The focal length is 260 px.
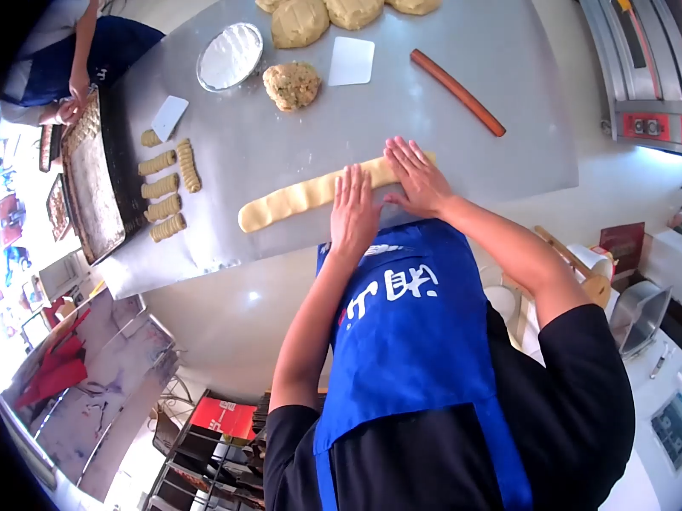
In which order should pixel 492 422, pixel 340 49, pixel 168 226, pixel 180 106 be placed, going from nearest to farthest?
pixel 492 422 → pixel 340 49 → pixel 180 106 → pixel 168 226

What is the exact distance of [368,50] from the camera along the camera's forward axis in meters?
0.456

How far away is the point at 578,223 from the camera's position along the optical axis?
1169 mm

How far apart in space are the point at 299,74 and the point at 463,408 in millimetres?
606

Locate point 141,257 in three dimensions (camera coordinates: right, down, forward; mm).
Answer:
(-711, 10, 737)

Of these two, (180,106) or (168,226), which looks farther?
(168,226)

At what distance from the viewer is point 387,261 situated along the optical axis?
1.576 ft

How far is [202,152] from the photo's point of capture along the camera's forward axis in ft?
1.994

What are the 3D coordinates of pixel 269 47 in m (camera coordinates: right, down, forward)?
(-0.193, -0.500, 0.475)

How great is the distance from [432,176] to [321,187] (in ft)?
0.792

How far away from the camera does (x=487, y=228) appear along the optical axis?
407mm

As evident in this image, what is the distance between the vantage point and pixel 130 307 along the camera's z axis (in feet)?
5.625

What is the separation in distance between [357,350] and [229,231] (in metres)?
0.504

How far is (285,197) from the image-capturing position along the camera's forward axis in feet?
1.957

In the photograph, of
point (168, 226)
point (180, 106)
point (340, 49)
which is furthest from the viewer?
point (168, 226)

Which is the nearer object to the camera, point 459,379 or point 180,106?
point 459,379

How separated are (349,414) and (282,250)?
0.507m

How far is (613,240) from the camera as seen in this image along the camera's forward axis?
1.060m

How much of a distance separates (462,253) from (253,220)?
0.480 meters

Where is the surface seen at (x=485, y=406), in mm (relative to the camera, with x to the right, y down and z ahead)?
(121, 133, 176)

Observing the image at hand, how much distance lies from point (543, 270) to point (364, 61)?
547 mm

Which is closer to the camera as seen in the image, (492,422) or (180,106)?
(492,422)

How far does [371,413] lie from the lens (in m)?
0.212
